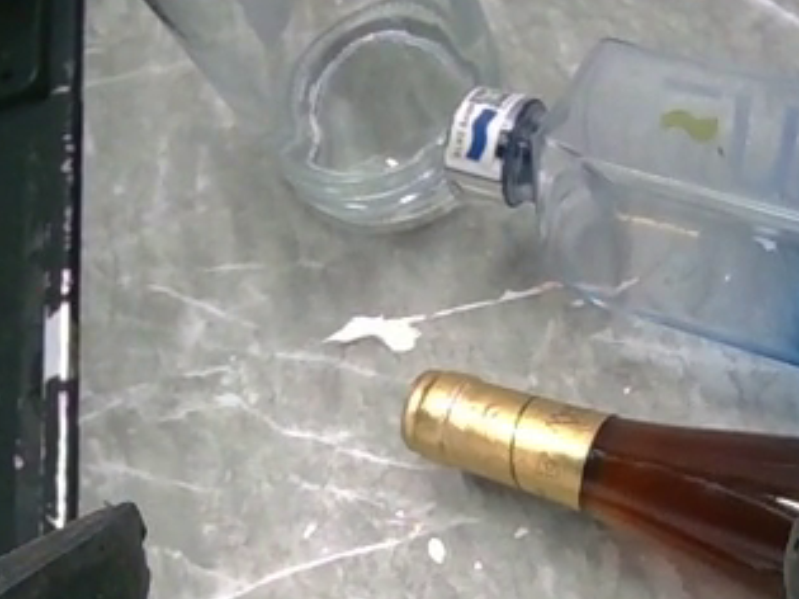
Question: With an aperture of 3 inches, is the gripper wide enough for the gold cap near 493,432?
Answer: yes

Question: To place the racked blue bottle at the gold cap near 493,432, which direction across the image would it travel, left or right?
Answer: left

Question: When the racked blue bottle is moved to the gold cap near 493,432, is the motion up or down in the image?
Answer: down

